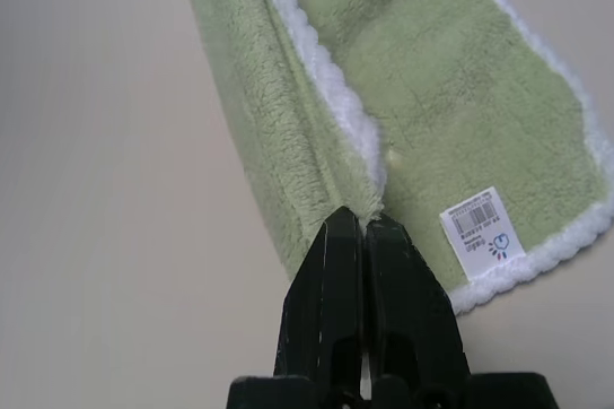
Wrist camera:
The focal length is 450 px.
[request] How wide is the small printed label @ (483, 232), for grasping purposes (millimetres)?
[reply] 26 mm
